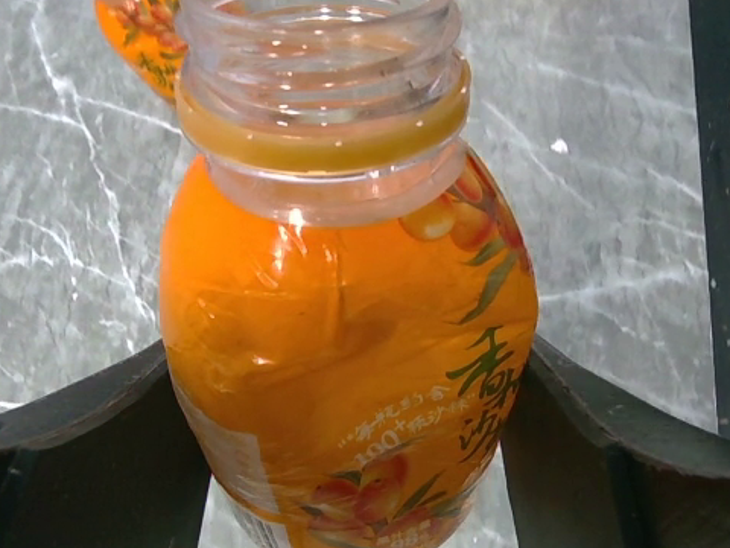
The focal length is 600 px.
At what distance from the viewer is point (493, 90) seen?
35.1cm

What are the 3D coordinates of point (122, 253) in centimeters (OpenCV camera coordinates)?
(-15.2, -1.3, 37.8)

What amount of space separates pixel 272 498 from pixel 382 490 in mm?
19

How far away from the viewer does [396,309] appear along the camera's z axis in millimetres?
83

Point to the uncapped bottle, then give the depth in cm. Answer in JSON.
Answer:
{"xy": [345, 347], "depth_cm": 8.4}

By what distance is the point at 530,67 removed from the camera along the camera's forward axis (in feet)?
1.15

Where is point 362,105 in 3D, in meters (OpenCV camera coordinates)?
(0.000, -0.019, 0.068)

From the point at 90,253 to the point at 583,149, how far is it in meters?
0.31

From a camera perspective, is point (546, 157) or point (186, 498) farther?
point (546, 157)

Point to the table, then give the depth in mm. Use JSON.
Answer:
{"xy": [634, 116], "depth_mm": 323}

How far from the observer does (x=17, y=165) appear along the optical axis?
1.404ft

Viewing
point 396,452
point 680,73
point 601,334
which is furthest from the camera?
point 680,73

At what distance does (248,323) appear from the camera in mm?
81

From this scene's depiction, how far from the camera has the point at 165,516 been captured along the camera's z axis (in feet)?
0.35

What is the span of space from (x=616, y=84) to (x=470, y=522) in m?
0.25

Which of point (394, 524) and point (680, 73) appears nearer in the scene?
point (394, 524)

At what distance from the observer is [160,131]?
405 mm

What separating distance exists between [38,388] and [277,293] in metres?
0.34

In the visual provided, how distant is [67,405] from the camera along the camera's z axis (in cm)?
8.9
